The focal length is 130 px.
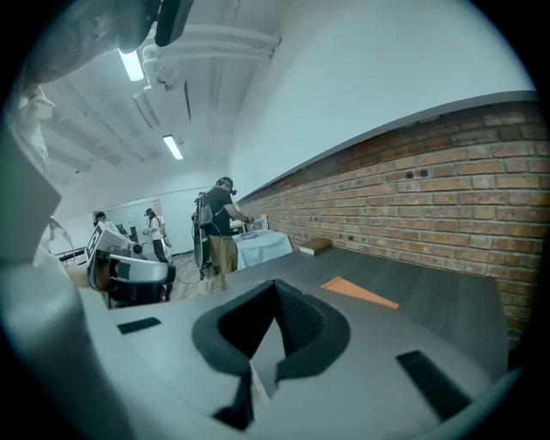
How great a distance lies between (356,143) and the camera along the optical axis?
62.7 cm

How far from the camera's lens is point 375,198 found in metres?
0.610

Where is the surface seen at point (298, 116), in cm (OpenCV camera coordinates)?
(17.7, -75.1, 81.4)

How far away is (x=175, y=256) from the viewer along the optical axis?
3.562 m

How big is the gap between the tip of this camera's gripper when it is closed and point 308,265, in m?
0.708

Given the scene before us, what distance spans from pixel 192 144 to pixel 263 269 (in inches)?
142.03

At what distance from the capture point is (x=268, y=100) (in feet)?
3.645

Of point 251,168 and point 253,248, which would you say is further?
point 251,168

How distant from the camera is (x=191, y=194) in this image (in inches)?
143.68

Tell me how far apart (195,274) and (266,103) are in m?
3.137

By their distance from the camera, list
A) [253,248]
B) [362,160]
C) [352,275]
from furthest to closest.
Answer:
[253,248]
[362,160]
[352,275]

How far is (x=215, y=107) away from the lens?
177.9 cm

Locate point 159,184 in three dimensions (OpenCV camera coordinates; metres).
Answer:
(-3.603, -1.029, 3.187)

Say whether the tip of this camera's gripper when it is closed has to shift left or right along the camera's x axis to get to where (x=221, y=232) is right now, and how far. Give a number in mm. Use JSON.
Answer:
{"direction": "left", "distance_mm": 563}

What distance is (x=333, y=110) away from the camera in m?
0.569

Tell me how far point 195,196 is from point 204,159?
123.0 cm

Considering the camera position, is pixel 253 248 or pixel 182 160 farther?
pixel 182 160

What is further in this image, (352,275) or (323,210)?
(323,210)

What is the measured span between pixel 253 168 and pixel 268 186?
0.393 metres

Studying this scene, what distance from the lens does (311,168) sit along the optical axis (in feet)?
3.315

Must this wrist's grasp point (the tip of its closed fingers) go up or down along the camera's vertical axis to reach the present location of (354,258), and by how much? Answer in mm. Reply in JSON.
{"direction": "down", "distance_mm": 194}

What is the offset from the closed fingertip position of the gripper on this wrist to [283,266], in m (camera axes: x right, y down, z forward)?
(0.059, 0.258, 0.673)

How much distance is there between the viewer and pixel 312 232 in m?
1.160

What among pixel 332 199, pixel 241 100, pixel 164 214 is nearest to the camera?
pixel 332 199

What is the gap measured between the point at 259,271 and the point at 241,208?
10.783ft

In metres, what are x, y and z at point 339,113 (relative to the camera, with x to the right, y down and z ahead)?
(0.349, -0.560, 0.540)

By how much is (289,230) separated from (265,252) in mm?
371
